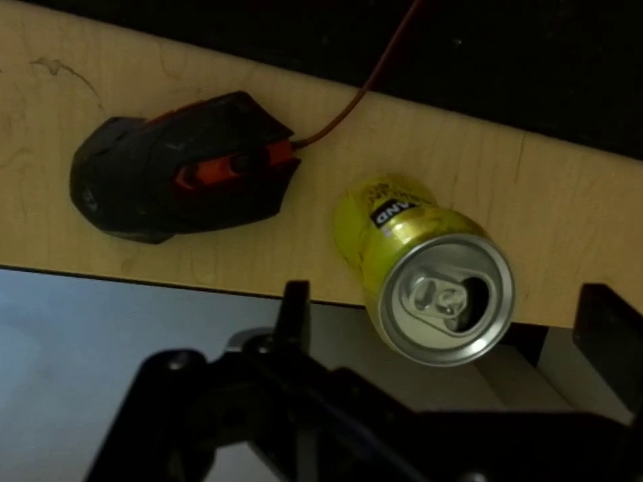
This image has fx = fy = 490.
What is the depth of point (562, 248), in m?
0.311
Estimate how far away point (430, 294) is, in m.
0.170
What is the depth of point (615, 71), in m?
0.280
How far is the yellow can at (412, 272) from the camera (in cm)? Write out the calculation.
True size ≈ 5.0 cm
Edge pixels: (363, 296), (489, 237)
Size in pixels = √((489 − 363)² + (296 − 237)²) = 139 px
Depth = focal length × true size ÷ size in pixels = 490 × 5.0 ÷ 139 = 17.6 cm
